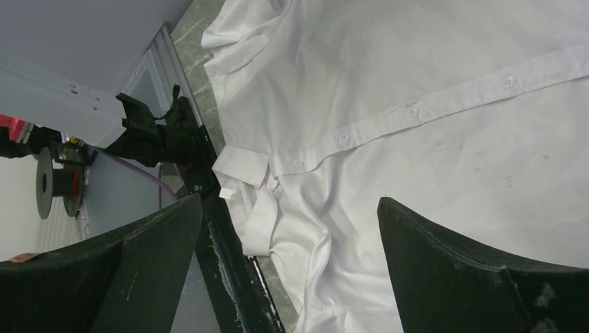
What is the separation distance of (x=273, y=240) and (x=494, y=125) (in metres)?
0.285

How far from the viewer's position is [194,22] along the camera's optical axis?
0.582m

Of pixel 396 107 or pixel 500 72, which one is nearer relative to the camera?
pixel 500 72

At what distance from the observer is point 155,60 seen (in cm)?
64.8

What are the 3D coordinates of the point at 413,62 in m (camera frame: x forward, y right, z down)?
(0.325, 0.123, -0.112)

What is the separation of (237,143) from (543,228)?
1.242 feet

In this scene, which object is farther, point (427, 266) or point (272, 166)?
point (272, 166)

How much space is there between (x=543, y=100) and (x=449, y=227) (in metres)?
0.137

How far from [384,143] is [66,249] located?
305mm

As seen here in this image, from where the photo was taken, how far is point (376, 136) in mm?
341

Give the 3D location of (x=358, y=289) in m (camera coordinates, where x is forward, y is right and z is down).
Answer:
(0.323, 0.063, 0.134)

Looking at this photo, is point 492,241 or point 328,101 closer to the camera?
point 492,241

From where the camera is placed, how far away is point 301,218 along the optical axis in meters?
0.371

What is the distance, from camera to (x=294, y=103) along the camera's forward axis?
1.347 ft

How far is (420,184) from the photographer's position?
31.2 centimetres

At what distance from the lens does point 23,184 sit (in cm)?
175.4

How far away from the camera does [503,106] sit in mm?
275

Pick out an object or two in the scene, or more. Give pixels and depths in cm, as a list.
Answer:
- button placket (430, 104): 31.1 cm
